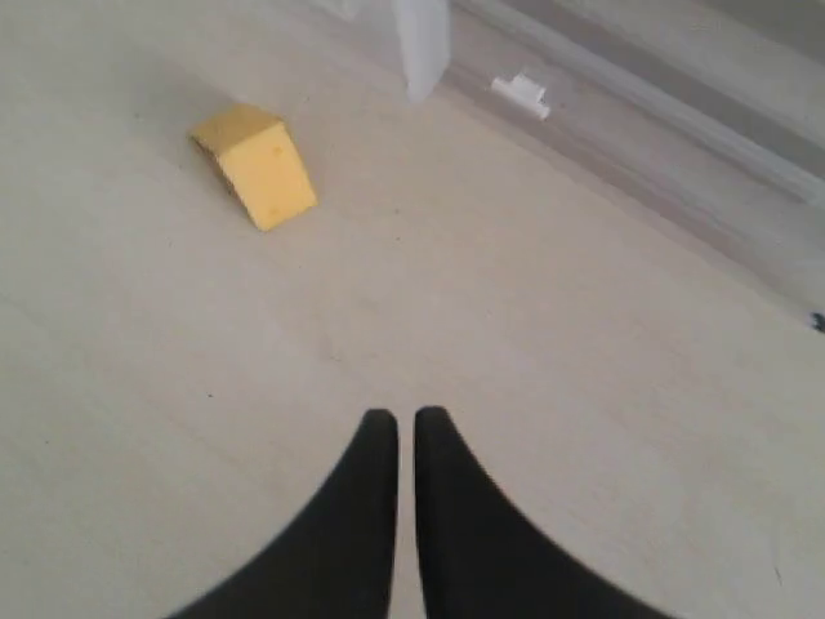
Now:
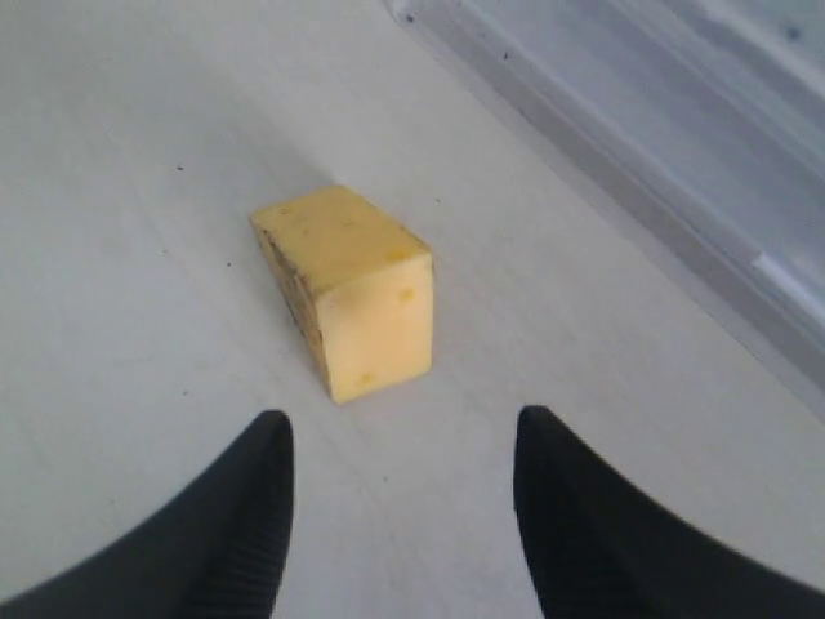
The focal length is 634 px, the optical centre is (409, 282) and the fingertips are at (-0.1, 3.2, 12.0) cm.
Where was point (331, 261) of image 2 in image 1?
[228, 139]
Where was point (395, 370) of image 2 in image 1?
[291, 204]
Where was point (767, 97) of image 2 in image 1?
out of view
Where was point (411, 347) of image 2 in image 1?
[295, 187]
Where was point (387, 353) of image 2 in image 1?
[282, 193]
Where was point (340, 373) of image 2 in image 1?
[255, 209]
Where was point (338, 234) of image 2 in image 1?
[234, 126]
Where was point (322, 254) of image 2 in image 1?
[221, 136]
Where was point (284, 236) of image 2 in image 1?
[203, 136]
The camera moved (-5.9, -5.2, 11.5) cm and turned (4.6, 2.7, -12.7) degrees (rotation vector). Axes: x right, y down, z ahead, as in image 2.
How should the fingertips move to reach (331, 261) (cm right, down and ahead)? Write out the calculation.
Match in image 1: (228, 139)
Lens distortion: small
With the camera's turn undone = (228, 139) rotated by (-4.6, -2.7, 12.7) degrees = (229, 151)
Shift in y = 151 - 261 = -110 px
Pixels from centre = 151 - 282 = -131 px
Depth = (focal length · move down - pixels from centre · move ahead) / shift = (634 · (-5.2) - (-131) · 11.5) / (-110) = (-3296.8 - (-1506.5)) / (-110) = -1790.3 / (-110) = 16.3 cm
Right of the camera = (x - centre x) · depth / focal length = (331 - 409) · 16.3 / 634 = -2.0 cm
Down from the camera = (y - centre y) · depth / focal length = (261 - 282) · 16.3 / 634 = -0.5 cm
From the fingertips = (right, down, depth) - fingertips = (-2.0, -0.5, 16.3) - (-0.1, 3.2, 12.0) = (-1.9, -3.7, 4.3) cm
Would the fingertips close on that exact spot? no
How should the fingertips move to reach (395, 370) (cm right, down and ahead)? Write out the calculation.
Match in image 1: (291, 204)
Lens distortion: small
With the camera's turn undone = (291, 204) rotated by (-4.6, -2.7, 12.7) degrees = (276, 227)
Shift in y = 227 - 370 = -143 px
Pixels from centre = 227 - 282 = -55 px
Depth = (focal length · move down - pixels from centre · move ahead) / shift = (634 · (-5.2) - (-55) · 11.5) / (-143) = (-3296.8 - (-632.5)) / (-143) = -2664.3 / (-143) = 18.6 cm
Right of the camera = (x - centre x) · depth / focal length = (395 - 409) · 18.6 / 634 = -0.4 cm
Down from the camera = (y - centre y) · depth / focal length = (370 - 282) · 18.6 / 634 = 2.6 cm
From the fingertips = (right, down, depth) - fingertips = (-0.4, 2.6, 18.6) - (-0.1, 3.2, 12.0) = (-0.3, -0.6, 6.6) cm
Would the fingertips close on that exact spot? no
